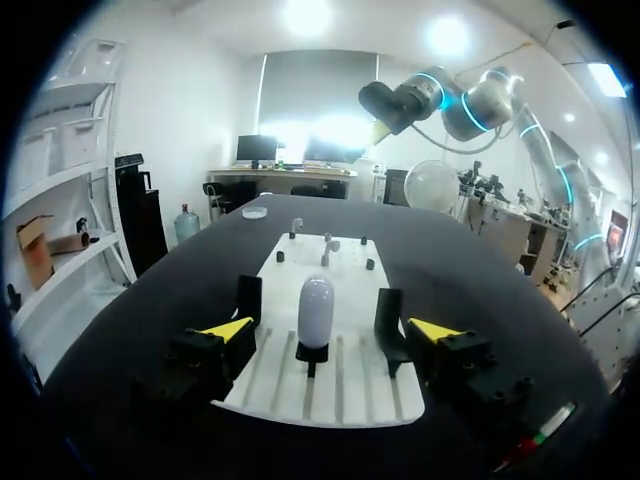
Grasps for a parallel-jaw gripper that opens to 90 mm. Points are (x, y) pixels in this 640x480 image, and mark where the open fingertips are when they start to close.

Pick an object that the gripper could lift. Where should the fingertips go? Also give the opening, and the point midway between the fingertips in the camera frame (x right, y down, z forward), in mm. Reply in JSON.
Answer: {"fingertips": [[283, 327], [347, 333]], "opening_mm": 44, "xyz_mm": [-10, 58, 134]}

